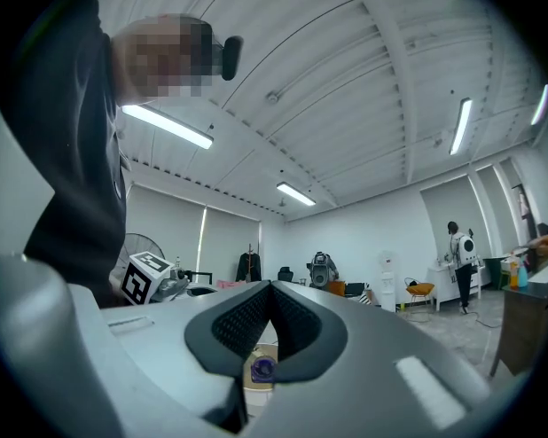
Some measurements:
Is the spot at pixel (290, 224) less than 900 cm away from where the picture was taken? yep
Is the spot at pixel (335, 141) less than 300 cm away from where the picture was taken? yep
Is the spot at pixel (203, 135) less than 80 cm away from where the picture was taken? nope
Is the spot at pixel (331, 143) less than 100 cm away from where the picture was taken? nope
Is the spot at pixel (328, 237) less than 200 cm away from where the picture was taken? nope
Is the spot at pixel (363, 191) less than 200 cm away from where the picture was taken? nope
